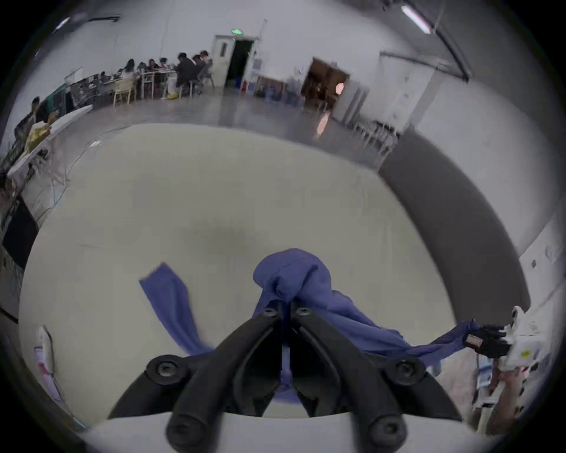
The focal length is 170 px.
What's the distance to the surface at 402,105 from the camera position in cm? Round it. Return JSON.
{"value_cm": 470}
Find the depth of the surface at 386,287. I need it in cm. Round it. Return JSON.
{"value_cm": 52}
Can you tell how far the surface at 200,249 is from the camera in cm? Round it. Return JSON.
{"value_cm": 40}
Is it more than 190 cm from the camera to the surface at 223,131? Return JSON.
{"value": false}
